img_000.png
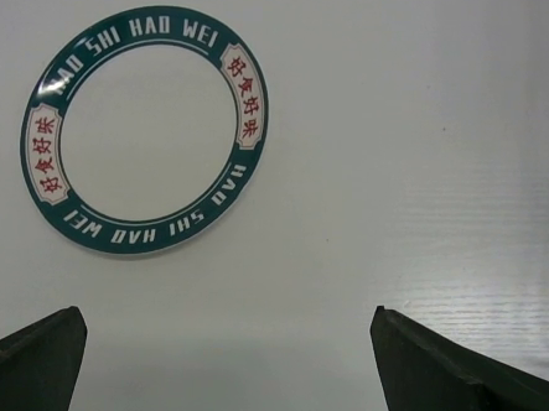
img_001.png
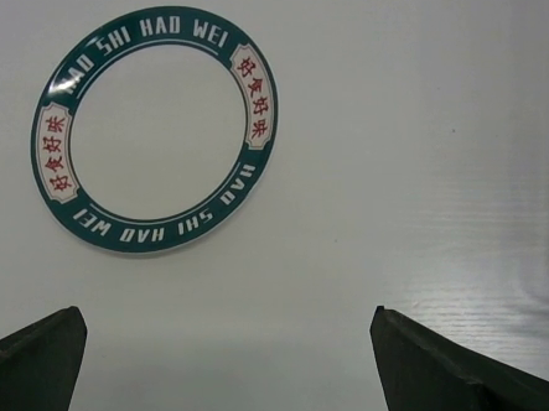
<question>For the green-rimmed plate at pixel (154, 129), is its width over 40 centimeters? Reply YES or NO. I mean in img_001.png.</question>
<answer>NO</answer>
